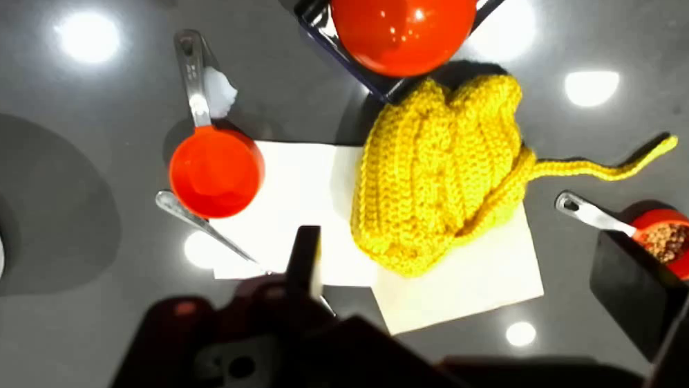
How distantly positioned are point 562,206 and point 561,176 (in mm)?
28

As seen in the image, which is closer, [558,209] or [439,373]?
[439,373]

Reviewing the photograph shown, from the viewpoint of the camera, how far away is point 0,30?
408 millimetres

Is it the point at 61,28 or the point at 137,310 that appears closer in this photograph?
the point at 61,28

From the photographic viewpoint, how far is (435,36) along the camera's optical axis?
298mm

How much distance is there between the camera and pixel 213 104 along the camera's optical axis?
16.60 inches

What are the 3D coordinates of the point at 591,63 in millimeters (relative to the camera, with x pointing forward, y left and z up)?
(405, -202, 106)

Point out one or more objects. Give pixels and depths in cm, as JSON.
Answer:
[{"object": "dome", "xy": [403, 10], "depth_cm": 28.8}]

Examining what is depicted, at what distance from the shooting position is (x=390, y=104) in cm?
35.6

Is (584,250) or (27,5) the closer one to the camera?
(27,5)

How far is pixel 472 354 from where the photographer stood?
55.0cm

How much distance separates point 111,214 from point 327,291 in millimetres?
216

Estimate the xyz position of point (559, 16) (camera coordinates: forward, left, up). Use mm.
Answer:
(389, -168, 138)

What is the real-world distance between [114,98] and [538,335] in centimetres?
47.2

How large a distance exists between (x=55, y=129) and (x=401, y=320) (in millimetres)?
367

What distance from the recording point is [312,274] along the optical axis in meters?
0.128

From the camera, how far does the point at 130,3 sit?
15.60 inches

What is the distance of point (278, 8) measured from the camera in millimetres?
394
